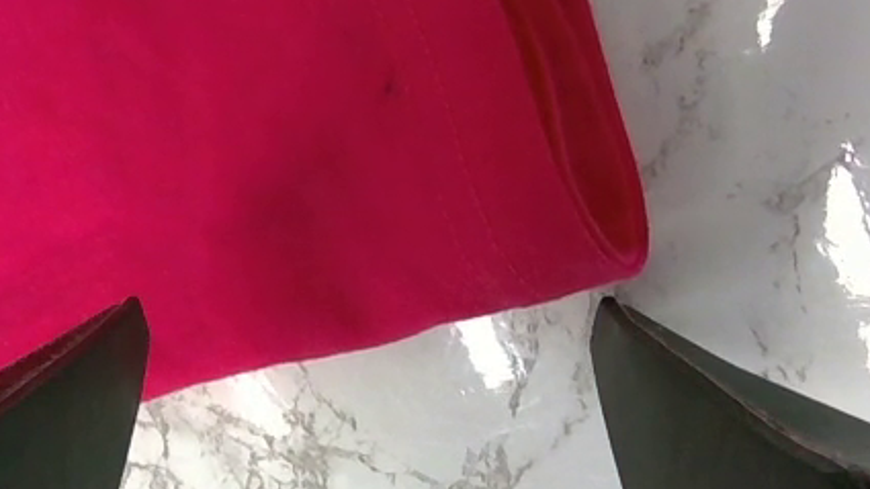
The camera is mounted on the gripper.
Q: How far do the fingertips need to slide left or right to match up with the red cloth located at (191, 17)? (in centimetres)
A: Left 3.4 cm
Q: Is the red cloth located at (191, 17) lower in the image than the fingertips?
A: No
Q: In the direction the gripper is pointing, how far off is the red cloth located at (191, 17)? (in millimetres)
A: 49 mm
